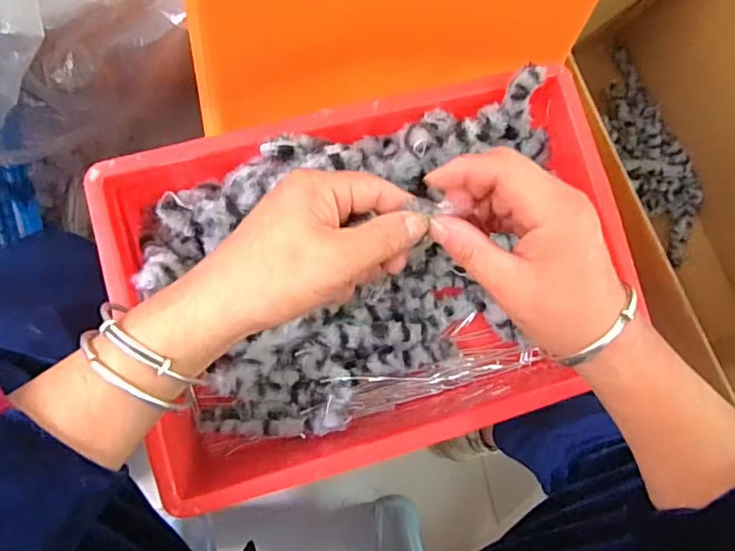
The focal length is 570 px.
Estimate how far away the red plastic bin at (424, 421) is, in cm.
44.1
